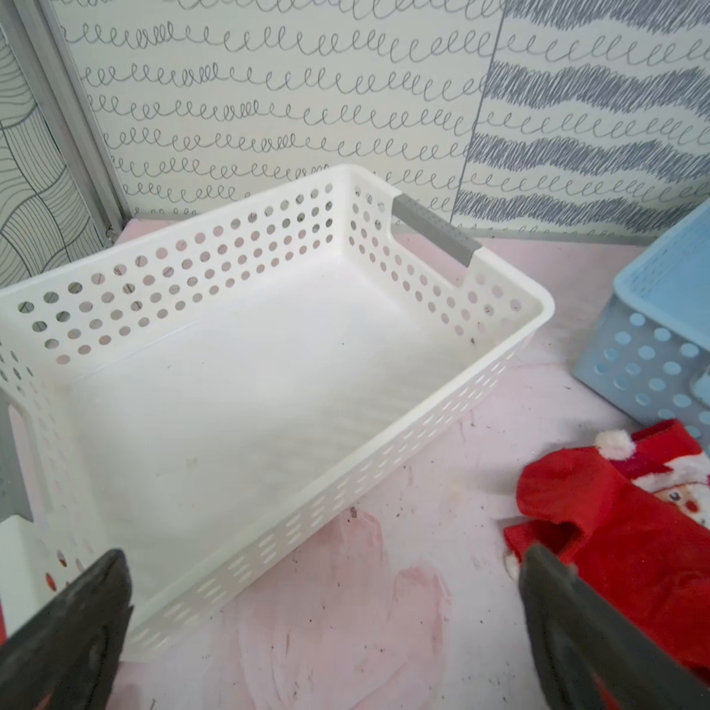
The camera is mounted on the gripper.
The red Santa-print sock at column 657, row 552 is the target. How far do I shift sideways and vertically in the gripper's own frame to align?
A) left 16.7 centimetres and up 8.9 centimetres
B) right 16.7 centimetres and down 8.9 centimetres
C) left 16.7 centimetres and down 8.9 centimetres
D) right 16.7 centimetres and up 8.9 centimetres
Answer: B)
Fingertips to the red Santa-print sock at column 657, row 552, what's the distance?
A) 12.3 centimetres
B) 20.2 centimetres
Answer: B)
